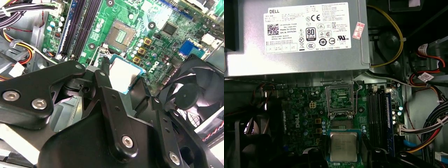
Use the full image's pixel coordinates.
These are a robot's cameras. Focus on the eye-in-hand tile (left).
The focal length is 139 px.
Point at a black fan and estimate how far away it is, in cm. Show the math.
Pixel: (196, 92)
Opposite edges: (182, 109), (215, 68)
Size in the image = √((215 − 182)² + (109 − 68)²) = 53 px
Actual size ≈ 6.2 cm
Distance = focal length × actual size / size in the image = 139 × 6.2 / 53 = 16.3 cm
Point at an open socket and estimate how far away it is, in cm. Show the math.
Pixel: (122, 35)
Opposite edges: (115, 47), (126, 25)
Size in the image = √((126 − 115)² + (47 − 25)²) = 25 px
Actual size ≈ 4.0 cm
Distance = focal length × actual size / size in the image = 139 × 4.0 / 25 = 22.2 cm
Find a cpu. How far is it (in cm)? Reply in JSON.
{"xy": [124, 74], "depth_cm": 14.9}
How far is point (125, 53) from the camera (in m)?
0.250
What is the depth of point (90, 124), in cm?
7.1
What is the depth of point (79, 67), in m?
0.108
